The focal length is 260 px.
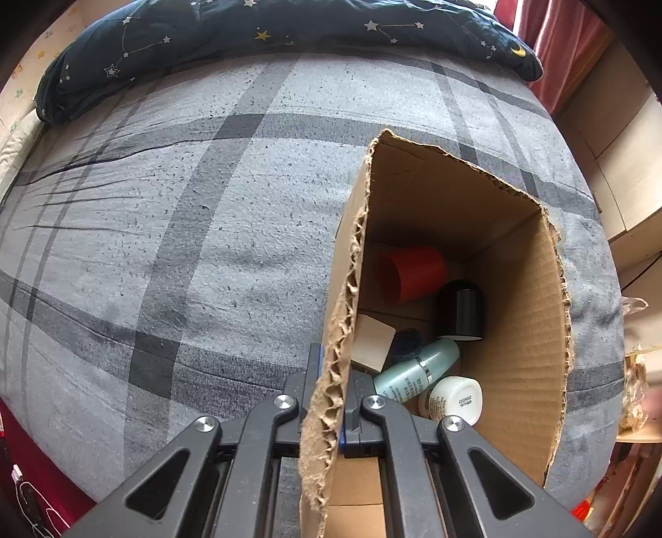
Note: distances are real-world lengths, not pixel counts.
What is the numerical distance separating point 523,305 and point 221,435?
0.201m

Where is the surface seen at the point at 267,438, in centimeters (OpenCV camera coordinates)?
(-1.9, 4.8, 6.4)

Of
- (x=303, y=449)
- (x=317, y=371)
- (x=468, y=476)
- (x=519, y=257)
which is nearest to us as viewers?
(x=468, y=476)

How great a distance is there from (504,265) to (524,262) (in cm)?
2.3

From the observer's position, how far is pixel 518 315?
0.499ft

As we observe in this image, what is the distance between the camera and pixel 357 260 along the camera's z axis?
0.305ft

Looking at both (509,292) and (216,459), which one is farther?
(509,292)

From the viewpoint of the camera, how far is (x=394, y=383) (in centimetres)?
16.2

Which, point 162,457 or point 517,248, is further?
point 517,248

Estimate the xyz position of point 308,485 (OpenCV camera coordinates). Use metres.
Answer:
(-0.007, 0.066, 0.061)

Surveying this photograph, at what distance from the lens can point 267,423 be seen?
71 millimetres

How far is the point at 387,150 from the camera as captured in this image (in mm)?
131

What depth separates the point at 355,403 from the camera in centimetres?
8.4

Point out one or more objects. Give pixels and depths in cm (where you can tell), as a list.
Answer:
- beige block (372, 343)
- black jar (461, 311)
- red cup (413, 272)
- white jar (453, 399): 15.5 cm
- open cardboard box (516, 311): 15.5 cm
- pale teal bottle (413, 374)

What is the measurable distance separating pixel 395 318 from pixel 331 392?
143 mm

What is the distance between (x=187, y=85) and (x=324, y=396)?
1.823ft

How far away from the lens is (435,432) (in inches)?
2.71

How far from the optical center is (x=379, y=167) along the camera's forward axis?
0.145 meters
